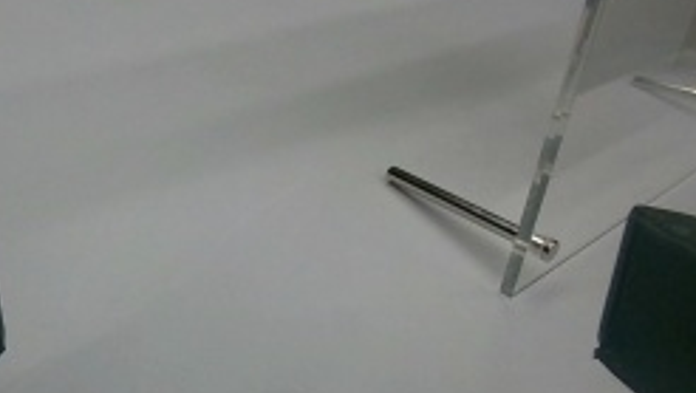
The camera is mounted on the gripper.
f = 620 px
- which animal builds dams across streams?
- a beaver
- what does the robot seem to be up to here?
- it seems to be working with a pin that's sticking through a clear panel, maybe putting it in or taking it out.
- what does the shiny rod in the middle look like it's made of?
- polished metal, maybe steel
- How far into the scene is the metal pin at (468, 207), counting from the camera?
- around 0.246 meters
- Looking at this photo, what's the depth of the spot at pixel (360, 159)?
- around 0.266 meters
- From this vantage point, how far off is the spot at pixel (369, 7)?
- around 0.425 meters
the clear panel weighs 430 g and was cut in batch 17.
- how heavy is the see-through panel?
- 430 g
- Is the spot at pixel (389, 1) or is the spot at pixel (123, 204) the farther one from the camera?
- the spot at pixel (389, 1)
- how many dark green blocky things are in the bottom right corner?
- just one
